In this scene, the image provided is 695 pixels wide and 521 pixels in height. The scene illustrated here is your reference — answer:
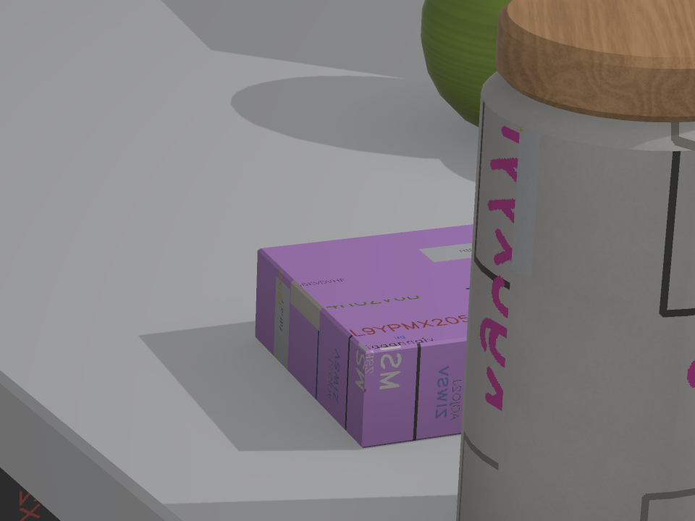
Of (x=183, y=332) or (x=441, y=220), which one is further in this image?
(x=441, y=220)

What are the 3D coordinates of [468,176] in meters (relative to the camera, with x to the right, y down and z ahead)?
(0.041, -0.028, 0.955)

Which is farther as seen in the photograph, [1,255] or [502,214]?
[1,255]

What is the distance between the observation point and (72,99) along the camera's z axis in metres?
1.017

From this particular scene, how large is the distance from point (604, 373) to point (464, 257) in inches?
6.65

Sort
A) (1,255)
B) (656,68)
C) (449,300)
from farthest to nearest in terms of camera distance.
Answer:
(1,255)
(449,300)
(656,68)

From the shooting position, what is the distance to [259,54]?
42.38 inches

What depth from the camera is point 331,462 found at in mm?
741

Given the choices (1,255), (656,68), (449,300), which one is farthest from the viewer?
(1,255)

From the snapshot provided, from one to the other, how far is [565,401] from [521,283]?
2.9 cm

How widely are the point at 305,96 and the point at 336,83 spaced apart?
0.067 feet

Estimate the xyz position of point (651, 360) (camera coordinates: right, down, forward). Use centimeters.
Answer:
(6.9, 2.3, 63.8)

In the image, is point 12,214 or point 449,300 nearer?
point 449,300

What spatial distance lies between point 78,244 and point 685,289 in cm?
29.6

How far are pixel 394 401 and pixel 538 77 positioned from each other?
5.73 inches

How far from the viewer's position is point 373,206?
92.4 cm

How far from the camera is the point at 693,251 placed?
630mm

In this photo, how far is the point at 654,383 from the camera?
0.640m

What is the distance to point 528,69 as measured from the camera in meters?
0.631

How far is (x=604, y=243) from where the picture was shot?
0.629 meters

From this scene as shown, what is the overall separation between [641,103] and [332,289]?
0.178m

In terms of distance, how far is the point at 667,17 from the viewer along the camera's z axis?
2.123ft

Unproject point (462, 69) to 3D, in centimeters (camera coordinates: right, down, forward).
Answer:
(3.9, -6.5, 96.2)
